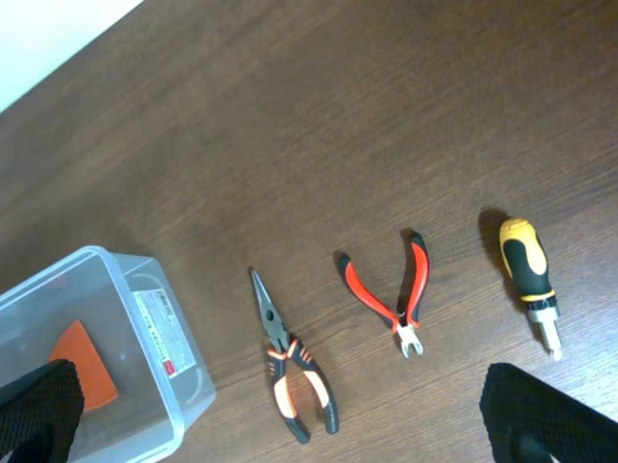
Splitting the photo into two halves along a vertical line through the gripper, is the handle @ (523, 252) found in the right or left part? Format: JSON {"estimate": "right"}
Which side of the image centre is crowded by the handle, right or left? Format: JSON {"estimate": "right"}
